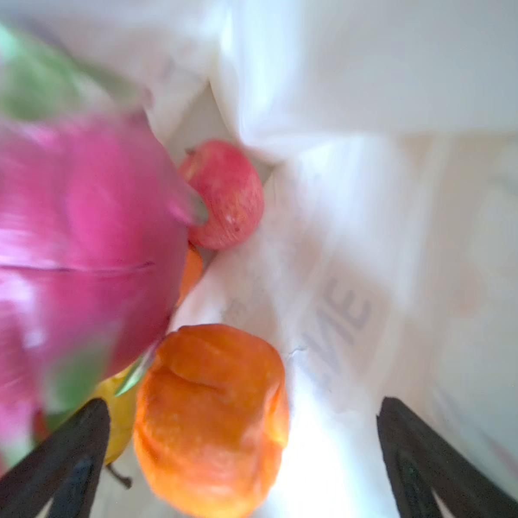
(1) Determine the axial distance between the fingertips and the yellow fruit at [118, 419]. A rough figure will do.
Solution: 1in
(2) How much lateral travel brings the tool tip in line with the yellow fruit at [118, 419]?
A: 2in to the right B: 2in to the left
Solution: B
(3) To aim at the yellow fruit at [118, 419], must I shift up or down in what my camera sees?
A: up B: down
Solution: B
